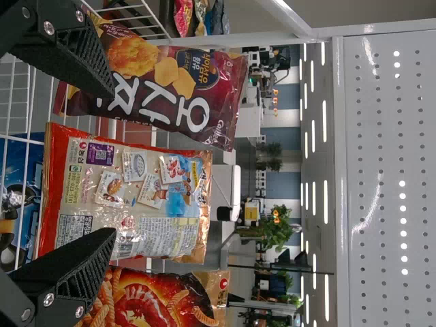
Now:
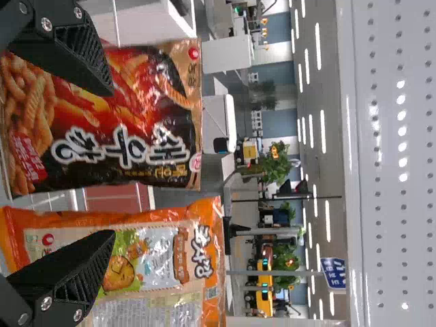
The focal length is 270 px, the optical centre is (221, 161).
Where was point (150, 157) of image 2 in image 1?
out of view
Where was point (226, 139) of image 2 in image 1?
[230, 209]
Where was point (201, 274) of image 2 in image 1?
out of view
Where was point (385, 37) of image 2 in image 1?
[374, 305]
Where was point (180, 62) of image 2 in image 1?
[212, 292]
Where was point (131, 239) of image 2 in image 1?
out of view
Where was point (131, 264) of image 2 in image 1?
out of view
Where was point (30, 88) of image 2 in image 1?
[94, 315]
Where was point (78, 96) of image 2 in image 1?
[130, 324]
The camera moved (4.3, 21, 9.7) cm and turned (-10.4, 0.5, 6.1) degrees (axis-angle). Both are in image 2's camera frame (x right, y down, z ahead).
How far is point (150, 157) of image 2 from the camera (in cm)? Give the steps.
Same point in image 1: out of view, so can't triangulate
Depth by eye ≈ 28.4 cm
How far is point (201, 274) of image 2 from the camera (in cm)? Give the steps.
Same point in image 1: out of view, so can't triangulate
Depth by eye ≈ 30.6 cm
